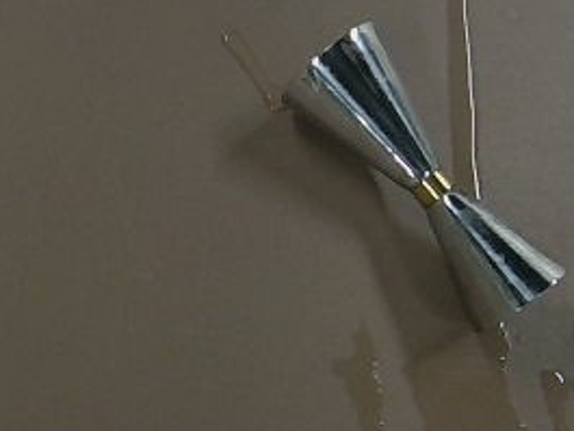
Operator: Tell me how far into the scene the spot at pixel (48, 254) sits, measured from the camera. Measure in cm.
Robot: 37.2 cm
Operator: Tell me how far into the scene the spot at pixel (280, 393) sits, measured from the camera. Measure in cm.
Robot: 37.8 cm
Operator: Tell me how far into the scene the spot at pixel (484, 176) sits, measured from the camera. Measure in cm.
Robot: 43.4 cm
